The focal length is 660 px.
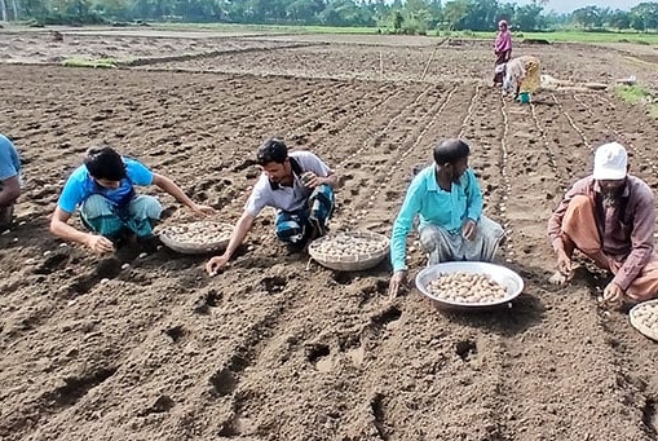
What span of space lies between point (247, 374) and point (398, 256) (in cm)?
121

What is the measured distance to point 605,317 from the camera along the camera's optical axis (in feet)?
13.0

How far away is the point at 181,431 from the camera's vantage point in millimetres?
3164

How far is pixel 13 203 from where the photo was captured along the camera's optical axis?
576 centimetres

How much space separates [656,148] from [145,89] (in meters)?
10.3

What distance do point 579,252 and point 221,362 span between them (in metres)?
2.72

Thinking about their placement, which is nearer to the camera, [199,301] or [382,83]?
[199,301]

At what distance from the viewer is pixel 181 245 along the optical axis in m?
4.89

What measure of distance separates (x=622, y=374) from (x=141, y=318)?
2.81 m

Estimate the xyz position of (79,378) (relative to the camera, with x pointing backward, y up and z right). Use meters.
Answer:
(-3.62, -0.80, -1.25)

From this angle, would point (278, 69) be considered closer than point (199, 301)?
No

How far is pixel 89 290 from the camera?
4.66m

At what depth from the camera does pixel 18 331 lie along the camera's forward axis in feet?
13.5

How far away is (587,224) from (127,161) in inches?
133

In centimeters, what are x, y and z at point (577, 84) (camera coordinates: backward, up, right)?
(-1675, 363, 663)

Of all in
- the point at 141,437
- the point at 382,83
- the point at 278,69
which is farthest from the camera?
the point at 278,69

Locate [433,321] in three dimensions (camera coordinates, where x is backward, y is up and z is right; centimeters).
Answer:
(-402, -62, 65)

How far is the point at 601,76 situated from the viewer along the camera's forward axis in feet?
63.6

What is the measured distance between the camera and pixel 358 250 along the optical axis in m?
4.70

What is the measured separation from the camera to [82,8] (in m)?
63.7

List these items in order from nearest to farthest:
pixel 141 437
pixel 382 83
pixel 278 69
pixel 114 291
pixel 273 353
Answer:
1. pixel 141 437
2. pixel 273 353
3. pixel 114 291
4. pixel 382 83
5. pixel 278 69

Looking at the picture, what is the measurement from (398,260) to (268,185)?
1.16 metres

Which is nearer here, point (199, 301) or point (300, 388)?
point (300, 388)
